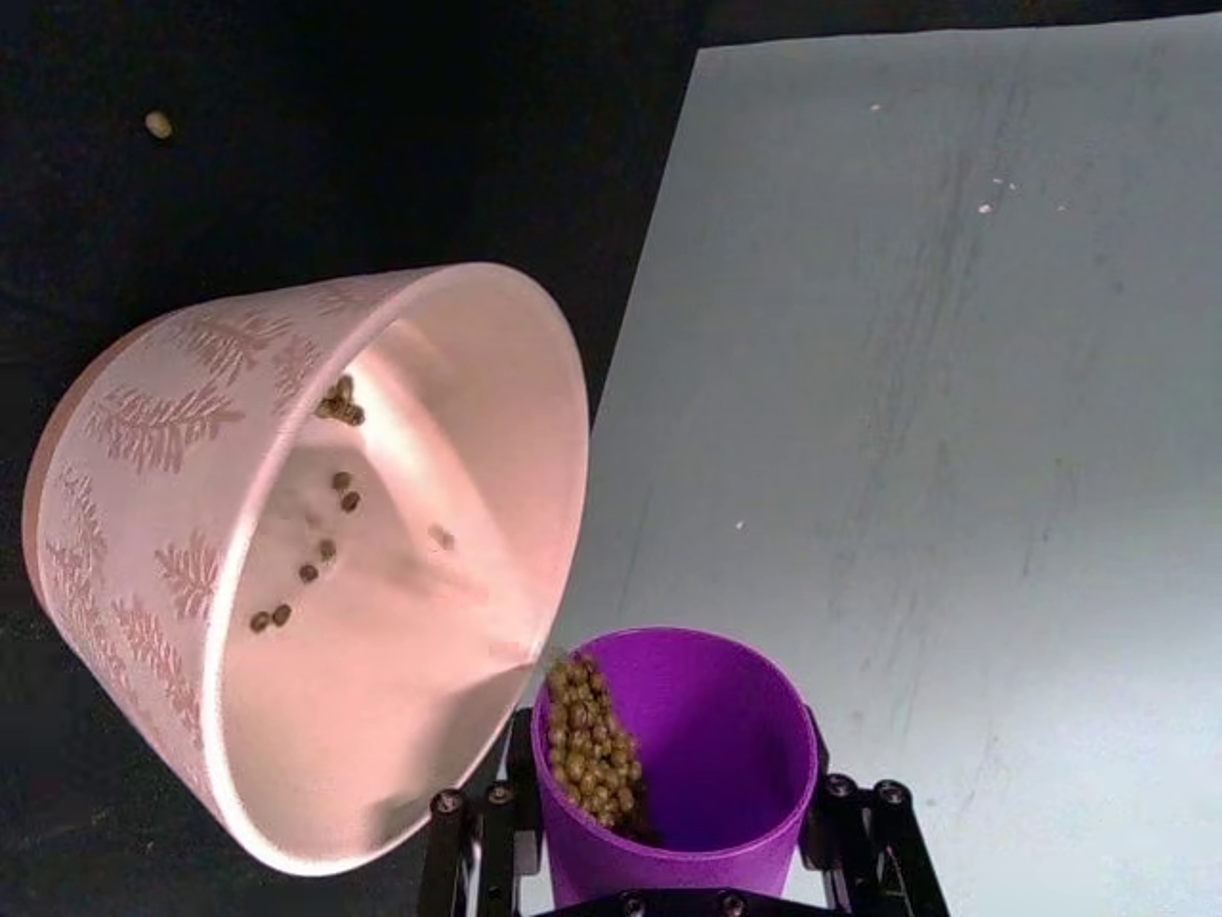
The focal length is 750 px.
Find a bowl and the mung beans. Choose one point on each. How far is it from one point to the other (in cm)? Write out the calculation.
Bowl: at (132, 461), depth: about 12.9 cm
Mung beans: at (590, 734), depth: about 15.5 cm
Offset in the image plane: about 9.7 cm
Depth offset = 15.5 - 12.9 = 2.6 cm
Total distance = sqrt(offset in the image plane^2 + depth offset^2) = sqrt(9.7^2 + 2.6^2) = 10.0 cm
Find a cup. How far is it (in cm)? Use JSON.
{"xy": [713, 755], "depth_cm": 15.9}
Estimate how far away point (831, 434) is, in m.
0.674
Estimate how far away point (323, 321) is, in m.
0.129
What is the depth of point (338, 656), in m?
0.213
